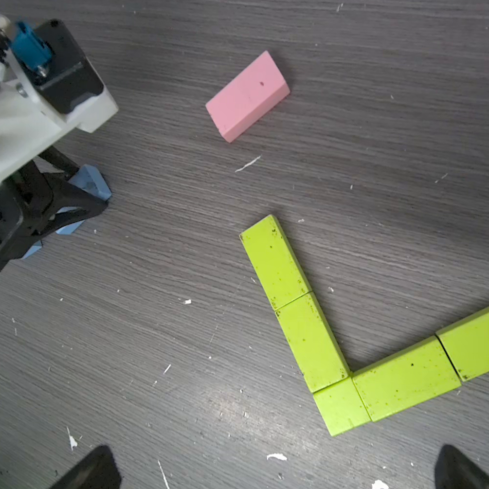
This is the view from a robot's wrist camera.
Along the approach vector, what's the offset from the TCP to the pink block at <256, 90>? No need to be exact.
21 cm
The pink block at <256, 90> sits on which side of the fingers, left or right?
left
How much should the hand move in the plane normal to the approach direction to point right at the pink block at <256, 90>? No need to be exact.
left by 2 cm; up by 9 cm
